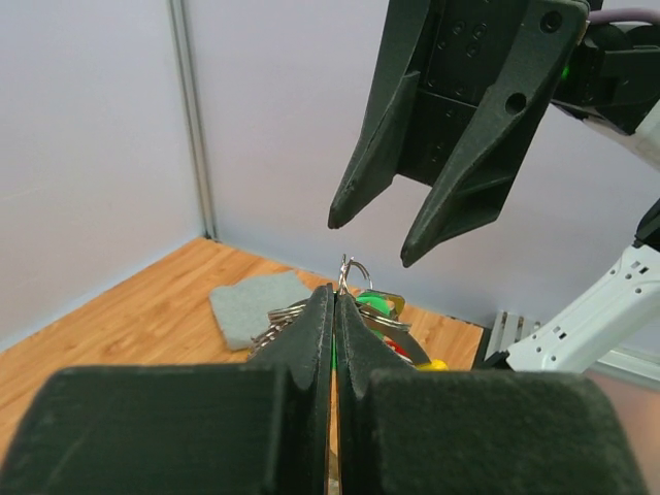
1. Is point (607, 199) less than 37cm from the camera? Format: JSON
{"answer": false}
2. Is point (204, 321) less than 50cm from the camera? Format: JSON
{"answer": false}
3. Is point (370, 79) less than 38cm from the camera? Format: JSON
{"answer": false}
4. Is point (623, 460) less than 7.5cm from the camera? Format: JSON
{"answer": true}
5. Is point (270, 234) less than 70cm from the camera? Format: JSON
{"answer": false}
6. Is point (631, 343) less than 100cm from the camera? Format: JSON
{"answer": true}
